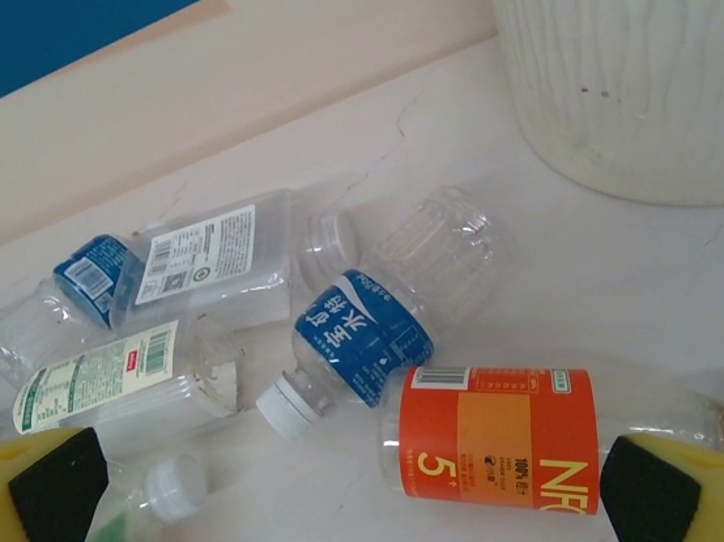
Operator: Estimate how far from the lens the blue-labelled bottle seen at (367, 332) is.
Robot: 25.0cm
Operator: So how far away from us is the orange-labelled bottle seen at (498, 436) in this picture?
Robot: 20.0cm
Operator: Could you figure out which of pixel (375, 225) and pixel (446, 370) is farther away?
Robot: Pixel (375, 225)
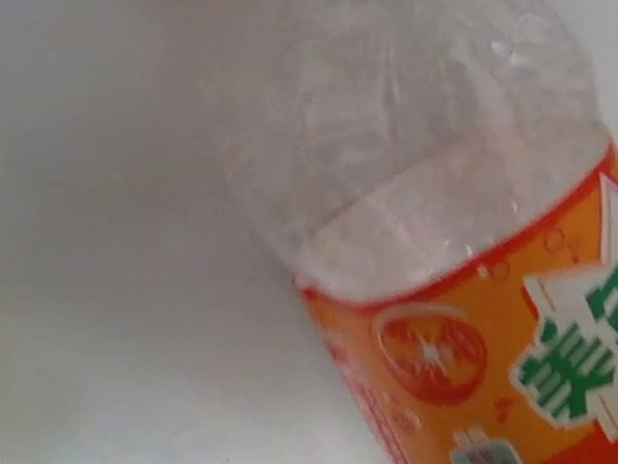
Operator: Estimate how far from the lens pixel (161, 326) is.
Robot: 12.2cm
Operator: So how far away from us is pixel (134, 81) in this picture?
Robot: 11.8cm
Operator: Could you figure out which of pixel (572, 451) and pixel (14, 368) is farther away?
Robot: Pixel (14, 368)
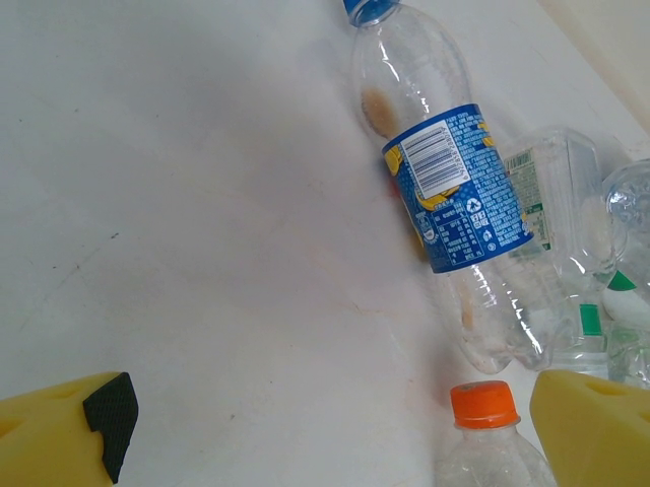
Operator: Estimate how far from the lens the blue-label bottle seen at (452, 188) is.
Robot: 19.9cm
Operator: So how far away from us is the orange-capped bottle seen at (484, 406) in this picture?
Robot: 19.3cm
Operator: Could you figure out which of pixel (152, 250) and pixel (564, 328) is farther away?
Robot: Pixel (564, 328)
